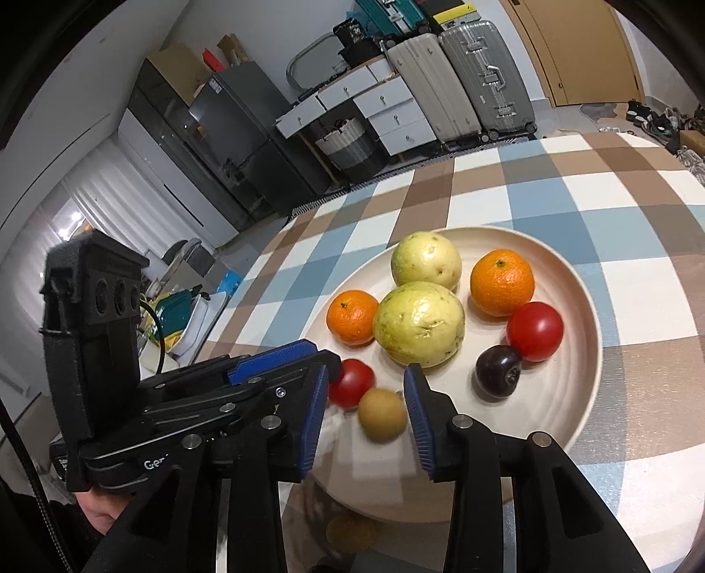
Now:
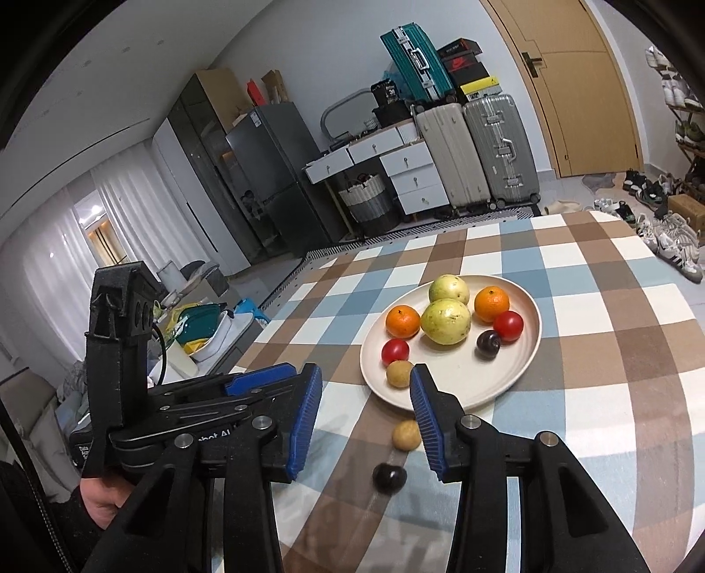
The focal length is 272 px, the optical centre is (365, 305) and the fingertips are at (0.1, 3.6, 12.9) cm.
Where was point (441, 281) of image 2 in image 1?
[407, 246]
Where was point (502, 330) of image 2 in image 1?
[524, 345]
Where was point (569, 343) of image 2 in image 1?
[636, 358]
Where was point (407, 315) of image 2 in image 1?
[357, 309]
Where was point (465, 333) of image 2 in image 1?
[453, 348]
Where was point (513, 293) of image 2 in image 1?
[536, 259]
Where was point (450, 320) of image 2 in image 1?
[420, 333]
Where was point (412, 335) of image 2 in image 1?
[366, 342]
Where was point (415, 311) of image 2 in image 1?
[372, 298]
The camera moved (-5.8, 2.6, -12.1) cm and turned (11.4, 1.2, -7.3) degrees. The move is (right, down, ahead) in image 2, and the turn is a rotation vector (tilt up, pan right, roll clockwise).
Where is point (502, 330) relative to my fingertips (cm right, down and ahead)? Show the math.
In image 1: (524, 345)
Lens distortion: significant, but it mostly cancels in the depth
Corrected for the turn = (524, 345) rotated by (-11.4, -1.2, 7.3) degrees = (515, 423)
Shift in y = 423 - 330 = 93 px
Pixels from centre = 423 - 305 = 118 px
Depth = (focal length · move down - pixels from centre · move ahead) / shift = (272 · 2.6 - 118 · (-12.1)) / 93 = (707.2 - (-1427.8)) / 93 = 2135 / 93 = 23.0 cm
Right of the camera ≈ 12.8 cm
Down from the camera ≈ 2.4 cm
Offset = (right, down, depth) - fingertips = (12.8, 2.4, 23.0) - (0.1, 3.6, 12.9) = (12.7, -1.2, 10.1) cm
Would closing now pinch that exact spot? no
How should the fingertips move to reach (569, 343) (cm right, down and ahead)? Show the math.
In image 1: (636, 358)
Lens distortion: too large to triangulate
Estimated depth ≈ 19.8 cm
Right of the camera ≈ 19.0 cm
Down from the camera ≈ 3.5 cm
Offset = (right, down, depth) - fingertips = (19.0, 3.5, 19.8) - (0.1, 3.6, 12.9) = (18.9, -0.1, 6.9) cm
Would closing now pinch that exact spot? no
